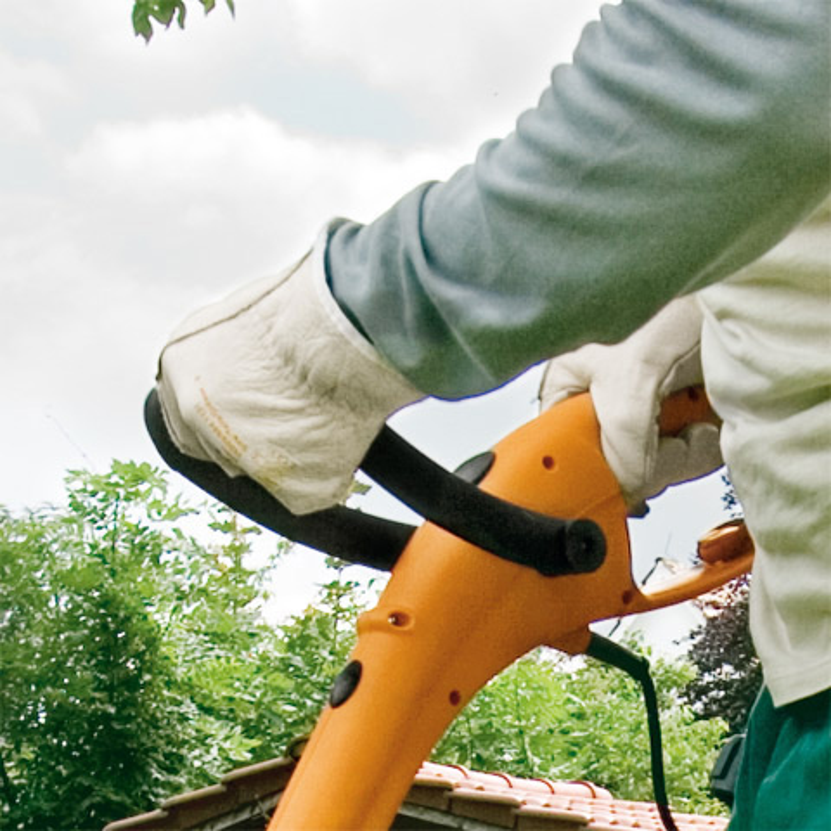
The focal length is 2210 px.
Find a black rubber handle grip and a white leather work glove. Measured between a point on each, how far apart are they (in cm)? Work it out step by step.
Black rubber handle grip: at (412, 492), depth ≈ 115.8 cm
White leather work glove: at (279, 388), depth ≈ 98.1 cm
Gap across the image ≈ 7.9 cm
Depth gap = 115.8 - 98.1 = 17.7 cm
Straight-line distance = √(gap across the image² + depth gap²) = √(7.9² + 17.7²) = 19.4 cm
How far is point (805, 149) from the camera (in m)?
0.918
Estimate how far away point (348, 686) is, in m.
1.415
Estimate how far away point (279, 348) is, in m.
0.982
